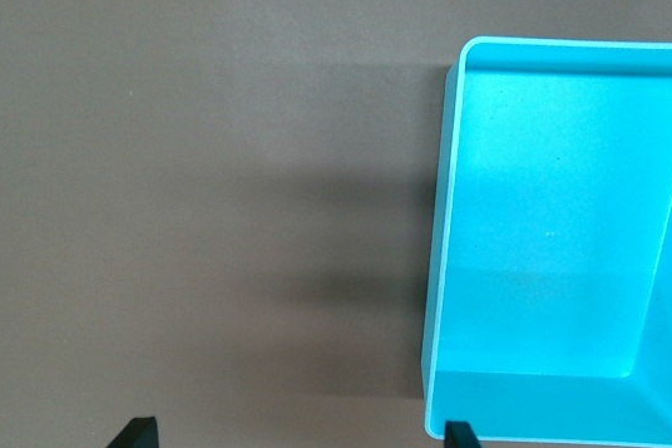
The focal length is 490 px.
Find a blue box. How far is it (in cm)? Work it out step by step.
Pixel: (436, 330)
Edges: (574, 443), (592, 42)
Apparent span = √((592 − 574)² + (443 − 42)²) = 401 px
Physical span ≈ 32.2 cm
Depth = focal length × physical span ÷ apparent span = 490 × 32.2 ÷ 401 = 39.3 cm
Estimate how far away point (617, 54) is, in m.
0.35
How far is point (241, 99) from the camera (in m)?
0.44
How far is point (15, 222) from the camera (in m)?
0.48
